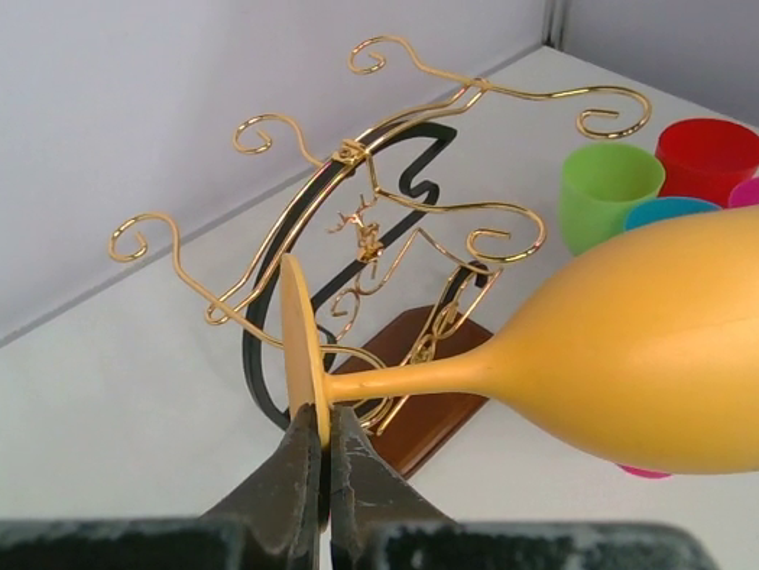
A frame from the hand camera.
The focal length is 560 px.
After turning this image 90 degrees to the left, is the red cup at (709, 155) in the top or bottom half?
top
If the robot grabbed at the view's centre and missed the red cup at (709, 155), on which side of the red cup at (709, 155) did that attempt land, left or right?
left
